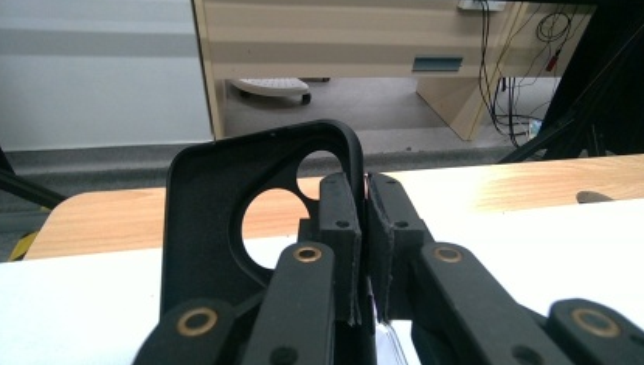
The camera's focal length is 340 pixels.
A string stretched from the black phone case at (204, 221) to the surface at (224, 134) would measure 1398 mm.
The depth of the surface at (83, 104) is 1173 mm.
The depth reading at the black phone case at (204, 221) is 114 mm.
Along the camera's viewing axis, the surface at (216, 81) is 1255 mm out.
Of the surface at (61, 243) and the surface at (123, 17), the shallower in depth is the surface at (61, 243).
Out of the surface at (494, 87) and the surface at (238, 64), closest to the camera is the surface at (238, 64).
